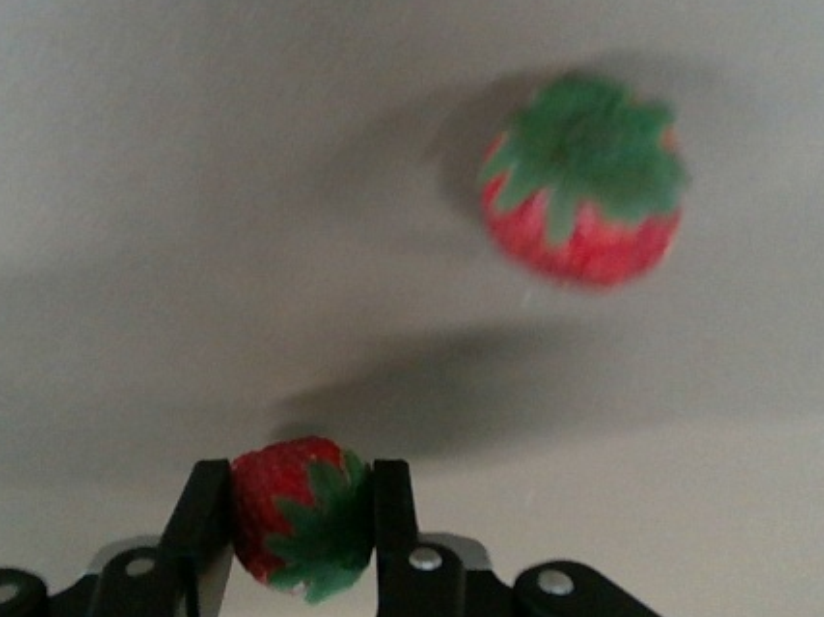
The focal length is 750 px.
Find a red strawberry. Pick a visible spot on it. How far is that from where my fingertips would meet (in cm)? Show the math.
Where the fingertips would meet: pixel (301, 498), depth ≈ 16.4 cm
Red strawberry: pixel (300, 488), depth ≈ 13.8 cm
Forward = object depth - fingertip depth = 13.8 - 16.4 = -2.6 cm
Right of the fingertips ≈ 0.2 cm
Down from the fingertips ≈ -1.1 cm
Distance = √(forward² + right² + down²) = √((-2.6)² + 0.2² + (-1.1)²) = 2.8 cm
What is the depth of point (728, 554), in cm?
19.6
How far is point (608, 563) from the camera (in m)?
0.201
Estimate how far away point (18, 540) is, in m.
0.208
